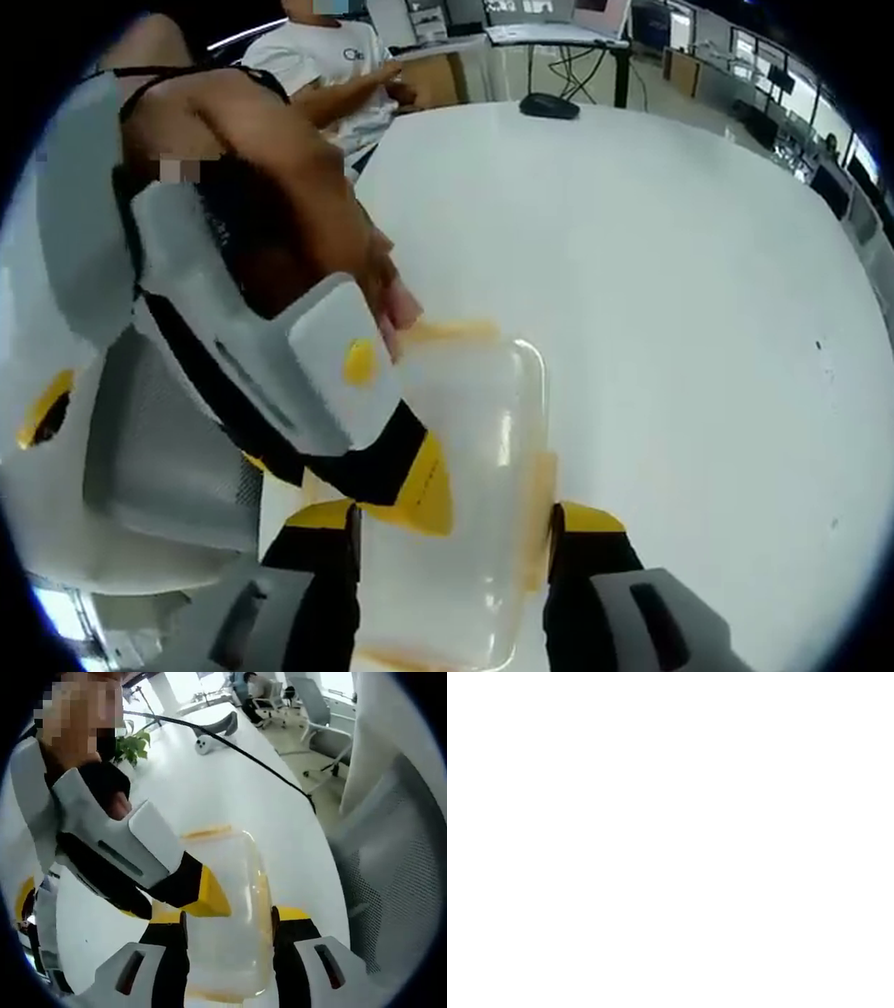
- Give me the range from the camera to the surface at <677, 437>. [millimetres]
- 157 mm.
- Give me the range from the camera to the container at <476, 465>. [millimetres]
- 182 mm.
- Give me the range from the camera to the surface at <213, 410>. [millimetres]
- 85 mm.
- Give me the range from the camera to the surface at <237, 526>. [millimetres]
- 177 mm.
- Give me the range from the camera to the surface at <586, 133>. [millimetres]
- 339 mm.
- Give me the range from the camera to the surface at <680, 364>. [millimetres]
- 179 mm.
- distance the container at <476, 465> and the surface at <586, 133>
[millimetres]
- 459 mm.
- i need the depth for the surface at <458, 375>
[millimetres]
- 213 mm.
